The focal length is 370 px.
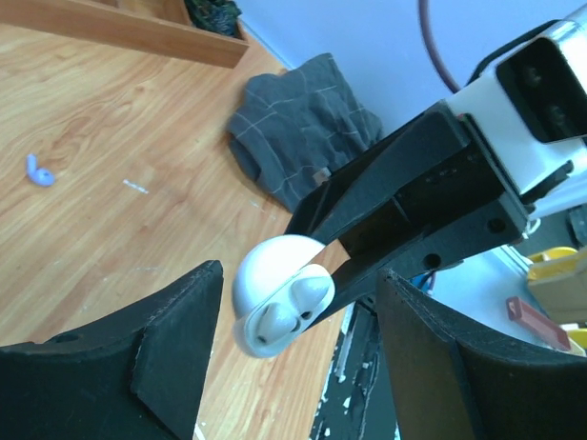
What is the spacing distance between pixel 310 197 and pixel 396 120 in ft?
1.91

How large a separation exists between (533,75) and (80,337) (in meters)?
0.17

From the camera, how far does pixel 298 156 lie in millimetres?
479

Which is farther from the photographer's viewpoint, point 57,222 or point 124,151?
point 124,151

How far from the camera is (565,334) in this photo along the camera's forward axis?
2.526ft

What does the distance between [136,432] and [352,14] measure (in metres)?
0.69

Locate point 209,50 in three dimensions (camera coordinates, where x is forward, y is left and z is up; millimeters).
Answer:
(513, 116, 233)

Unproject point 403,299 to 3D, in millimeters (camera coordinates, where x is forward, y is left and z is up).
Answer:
(102, -30, -22)

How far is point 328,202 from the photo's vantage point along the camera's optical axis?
0.658 feet

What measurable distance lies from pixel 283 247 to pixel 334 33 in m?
0.63

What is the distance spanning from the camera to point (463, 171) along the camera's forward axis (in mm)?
175

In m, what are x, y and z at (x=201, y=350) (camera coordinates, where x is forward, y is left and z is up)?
(0.120, 0.030, -0.042)

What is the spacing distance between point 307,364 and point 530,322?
21.43 inches

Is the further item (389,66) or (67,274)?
(389,66)

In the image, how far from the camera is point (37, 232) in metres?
0.32

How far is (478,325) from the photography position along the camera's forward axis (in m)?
0.09

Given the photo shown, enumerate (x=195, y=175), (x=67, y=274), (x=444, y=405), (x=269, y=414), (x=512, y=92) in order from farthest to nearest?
(x=195, y=175)
(x=269, y=414)
(x=67, y=274)
(x=512, y=92)
(x=444, y=405)

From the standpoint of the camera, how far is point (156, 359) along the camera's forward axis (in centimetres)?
8.4

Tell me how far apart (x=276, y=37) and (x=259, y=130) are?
0.33 meters

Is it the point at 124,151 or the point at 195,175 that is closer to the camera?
the point at 124,151

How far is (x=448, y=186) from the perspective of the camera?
0.18m

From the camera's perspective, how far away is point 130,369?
0.07 m

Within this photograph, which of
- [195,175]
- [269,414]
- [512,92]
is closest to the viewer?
[512,92]
